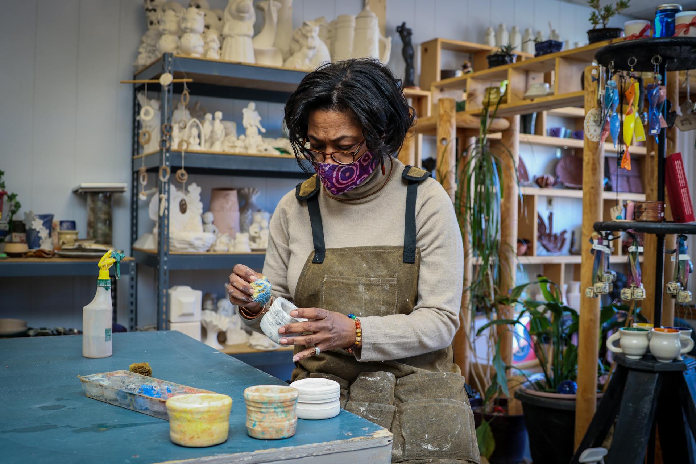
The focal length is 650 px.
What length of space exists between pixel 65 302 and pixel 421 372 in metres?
2.84

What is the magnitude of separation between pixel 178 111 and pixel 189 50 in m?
0.36

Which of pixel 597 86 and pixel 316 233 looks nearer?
pixel 316 233

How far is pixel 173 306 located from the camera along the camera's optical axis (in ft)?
11.4

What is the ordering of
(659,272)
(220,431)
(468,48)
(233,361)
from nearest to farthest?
1. (220,431)
2. (233,361)
3. (659,272)
4. (468,48)

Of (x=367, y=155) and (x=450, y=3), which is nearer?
(x=367, y=155)

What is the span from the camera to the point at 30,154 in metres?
3.67

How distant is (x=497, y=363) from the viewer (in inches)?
118

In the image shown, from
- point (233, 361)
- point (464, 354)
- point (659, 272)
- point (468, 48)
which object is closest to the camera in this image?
point (233, 361)

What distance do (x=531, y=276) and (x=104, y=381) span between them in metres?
4.59

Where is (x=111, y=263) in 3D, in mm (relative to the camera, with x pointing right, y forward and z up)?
(-619, 1711, -82)

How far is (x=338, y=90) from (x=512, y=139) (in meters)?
2.49

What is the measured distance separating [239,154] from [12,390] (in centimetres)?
231

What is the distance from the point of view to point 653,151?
2883 mm

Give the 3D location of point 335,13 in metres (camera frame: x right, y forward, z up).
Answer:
(-0.09, 4.52, 1.51)

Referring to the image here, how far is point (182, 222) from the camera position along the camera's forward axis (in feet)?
11.6

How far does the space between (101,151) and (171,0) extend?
995 mm

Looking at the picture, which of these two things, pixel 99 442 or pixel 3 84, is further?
pixel 3 84

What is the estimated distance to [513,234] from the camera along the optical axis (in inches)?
149

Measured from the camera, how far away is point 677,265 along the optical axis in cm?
222

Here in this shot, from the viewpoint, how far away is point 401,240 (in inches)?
64.2

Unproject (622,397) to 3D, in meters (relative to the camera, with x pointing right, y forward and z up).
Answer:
(0.92, 2.18, -0.55)

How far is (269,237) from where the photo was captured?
1.77 metres
